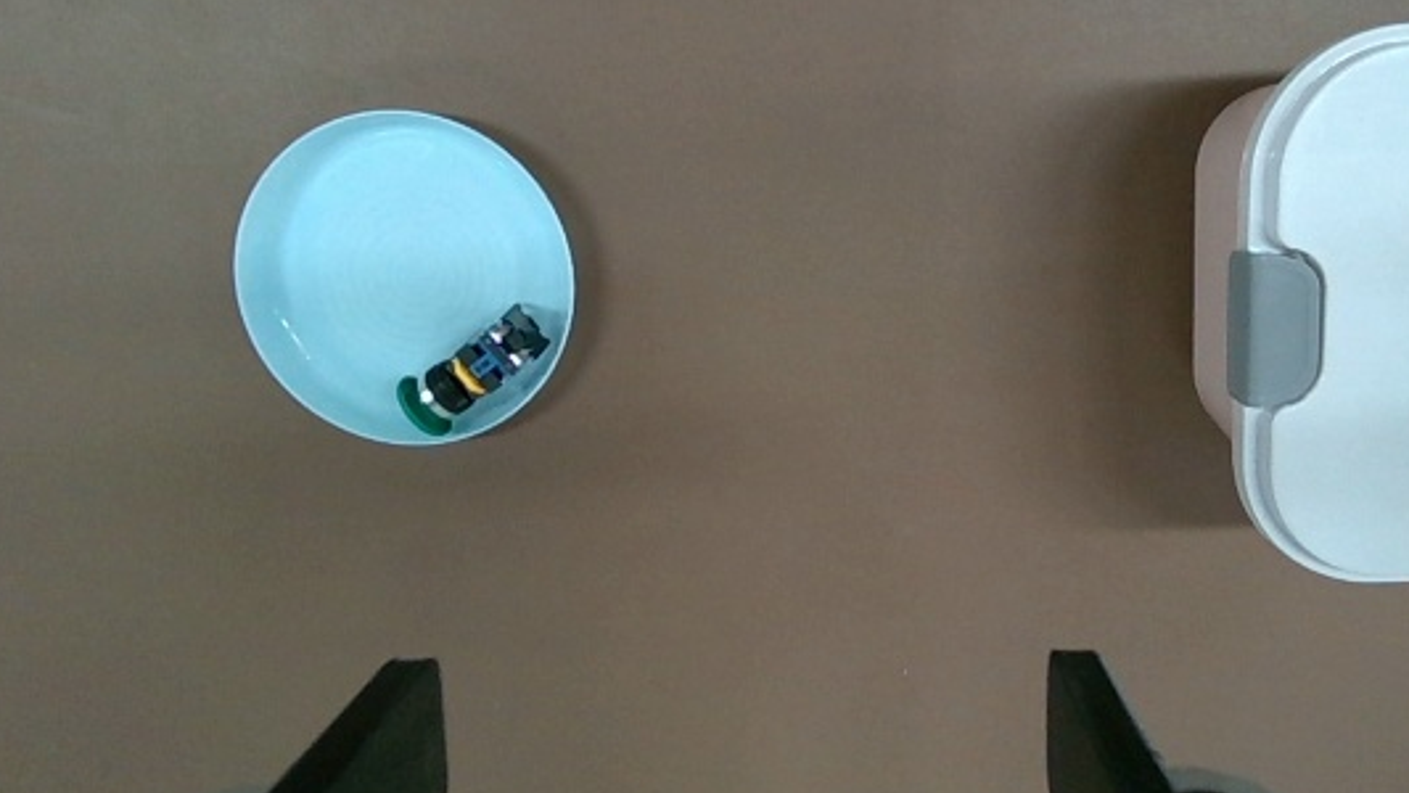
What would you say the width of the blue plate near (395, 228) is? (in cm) 18.5cm
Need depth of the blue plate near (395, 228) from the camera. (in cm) 56.8cm
